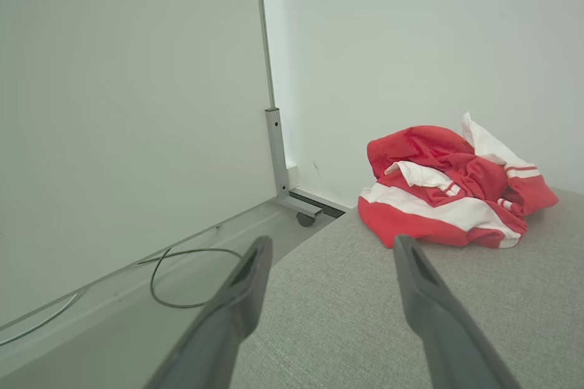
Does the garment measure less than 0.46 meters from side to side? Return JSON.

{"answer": true}

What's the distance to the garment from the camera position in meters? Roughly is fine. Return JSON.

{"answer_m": 0.36}

